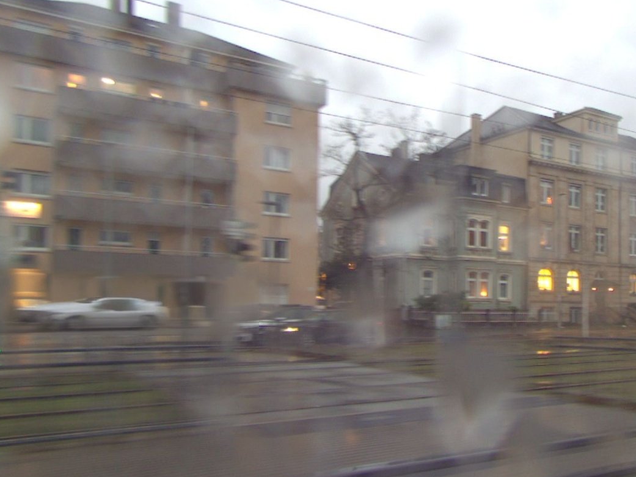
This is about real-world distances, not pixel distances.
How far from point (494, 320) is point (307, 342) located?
2620 cm

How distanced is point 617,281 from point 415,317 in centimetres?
2558

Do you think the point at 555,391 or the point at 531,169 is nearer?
the point at 555,391

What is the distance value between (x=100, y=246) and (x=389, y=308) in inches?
814

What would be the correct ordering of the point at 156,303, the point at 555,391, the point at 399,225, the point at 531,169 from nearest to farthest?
the point at 555,391, the point at 156,303, the point at 399,225, the point at 531,169

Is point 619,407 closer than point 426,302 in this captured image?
Yes

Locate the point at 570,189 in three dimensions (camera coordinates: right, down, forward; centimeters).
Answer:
(2281, -435, 5272)

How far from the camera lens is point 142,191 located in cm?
3648

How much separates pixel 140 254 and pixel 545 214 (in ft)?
111

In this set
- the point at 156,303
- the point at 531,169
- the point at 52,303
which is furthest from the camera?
the point at 531,169

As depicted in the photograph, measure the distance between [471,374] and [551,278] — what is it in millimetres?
42450

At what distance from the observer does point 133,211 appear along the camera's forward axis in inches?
1364

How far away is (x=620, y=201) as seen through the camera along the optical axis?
182 feet

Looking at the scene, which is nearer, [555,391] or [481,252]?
[555,391]

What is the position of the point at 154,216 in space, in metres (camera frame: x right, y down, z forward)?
(-9.20, -1.12, 35.61)

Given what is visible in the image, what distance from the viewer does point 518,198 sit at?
49.4 meters

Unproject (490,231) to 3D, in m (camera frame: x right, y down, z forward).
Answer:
(13.62, -0.55, 46.39)

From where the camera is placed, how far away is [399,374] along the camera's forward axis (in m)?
11.7

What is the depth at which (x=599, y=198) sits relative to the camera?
54938 millimetres

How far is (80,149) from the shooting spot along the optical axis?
33794 millimetres

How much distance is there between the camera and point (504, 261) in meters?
48.5

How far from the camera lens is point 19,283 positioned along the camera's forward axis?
37.2 metres

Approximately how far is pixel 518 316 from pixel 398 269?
10.1m
